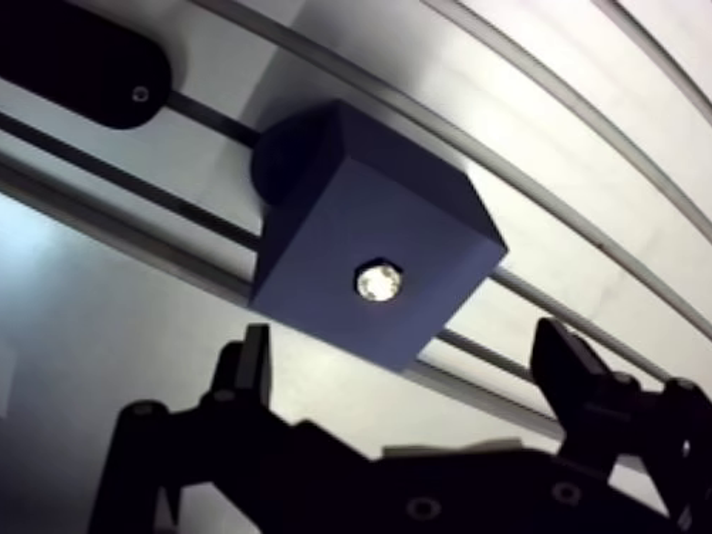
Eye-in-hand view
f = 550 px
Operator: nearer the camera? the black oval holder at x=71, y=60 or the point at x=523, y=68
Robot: the black oval holder at x=71, y=60
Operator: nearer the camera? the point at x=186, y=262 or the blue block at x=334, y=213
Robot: the blue block at x=334, y=213
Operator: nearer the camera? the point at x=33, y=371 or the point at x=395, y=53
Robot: the point at x=395, y=53
